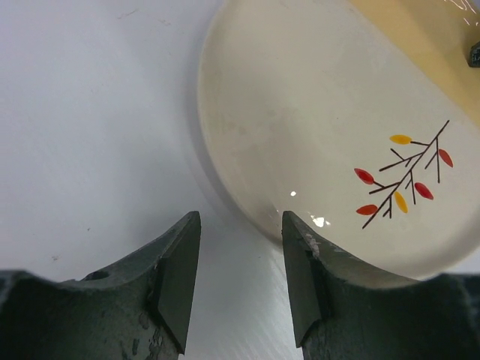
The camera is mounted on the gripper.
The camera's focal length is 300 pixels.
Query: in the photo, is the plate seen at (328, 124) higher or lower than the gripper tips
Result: higher
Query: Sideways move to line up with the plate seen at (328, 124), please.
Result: 0.054 meters to the right
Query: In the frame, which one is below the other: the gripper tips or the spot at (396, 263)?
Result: the spot at (396, 263)
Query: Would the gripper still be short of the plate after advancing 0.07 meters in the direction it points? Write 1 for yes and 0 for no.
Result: 0
